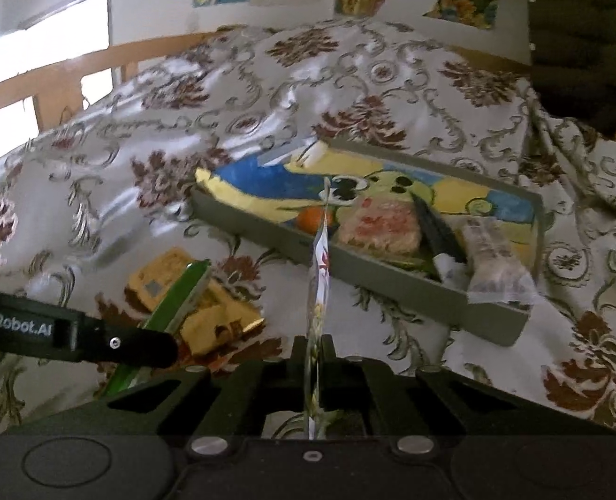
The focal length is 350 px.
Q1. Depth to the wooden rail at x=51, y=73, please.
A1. The z-distance from the camera to the wooden rail at x=51, y=73 is 18.9 inches.

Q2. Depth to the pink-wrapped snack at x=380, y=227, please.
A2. The z-distance from the camera to the pink-wrapped snack at x=380, y=227 is 12.8 inches.

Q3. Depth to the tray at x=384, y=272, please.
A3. The z-distance from the camera to the tray at x=384, y=272 is 10.6 inches.

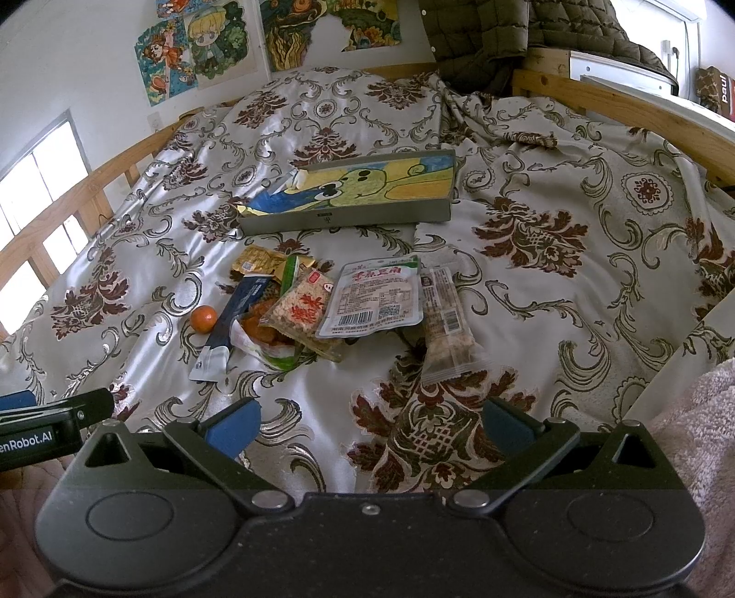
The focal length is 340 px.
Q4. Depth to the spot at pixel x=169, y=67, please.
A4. The z-distance from the camera to the spot at pixel x=169, y=67 is 38.1 inches.

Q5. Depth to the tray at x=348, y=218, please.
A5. The z-distance from the camera to the tray at x=348, y=218 is 19.7 inches.

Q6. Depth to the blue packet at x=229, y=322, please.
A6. The z-distance from the camera to the blue packet at x=229, y=322 is 14.4 inches.

